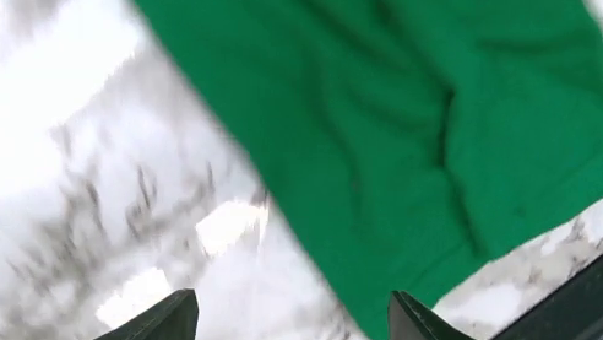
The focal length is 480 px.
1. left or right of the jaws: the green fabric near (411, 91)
Right.
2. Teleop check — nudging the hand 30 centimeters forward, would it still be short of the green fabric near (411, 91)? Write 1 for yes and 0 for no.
0
